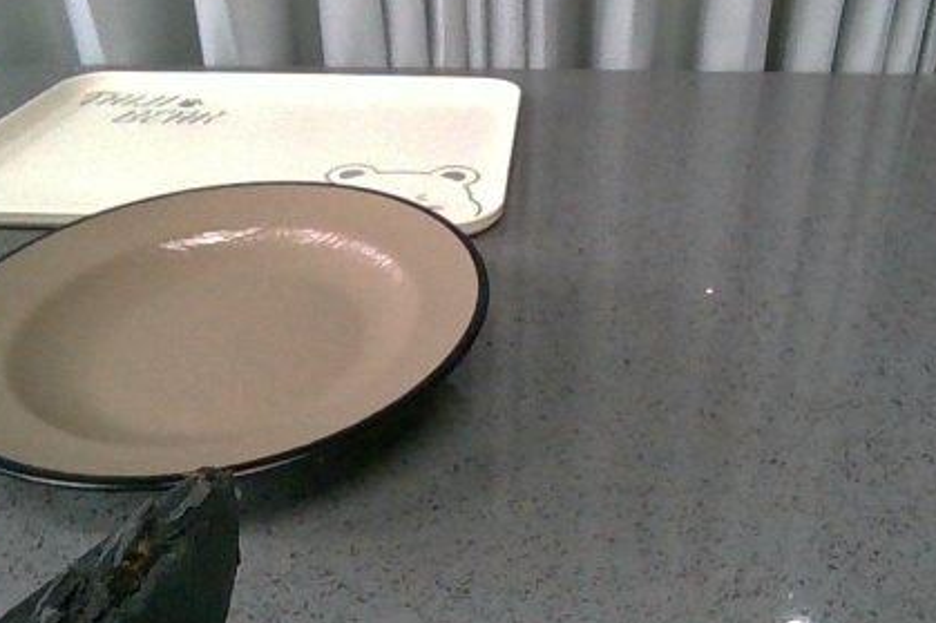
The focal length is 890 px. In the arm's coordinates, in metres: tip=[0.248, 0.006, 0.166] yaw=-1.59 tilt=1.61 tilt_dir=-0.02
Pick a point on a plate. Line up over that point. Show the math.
Plate: pixel (173, 336)
Going straight down, the gripper lands: below the image
Offset right in the image ~ -0.160 m
Offset up in the image ~ 0.260 m
Image right, in the arm's axes = (cos(yaw), sin(yaw)) = (cos(-1.59), sin(-1.59)) = (-0.019, -1.000)
Image up, in the arm's axes = (-sin(yaw), cos(yaw)) = (1.000, -0.019)
Move = offset right * image right + offset up * image up = -0.160 * (-0.019, -1.000) + 0.260 * (1.000, -0.019) = (0.263, 0.155) m
Goal = tip + move = (0.248, 0.006) + (0.263, 0.155) = (0.511, 0.161) m
Length of the move = sqrt(0.263**2 + 0.155**2) = 0.305 m
Already lined up (within 0.02 m)? 0.305 >= 0.02, so no
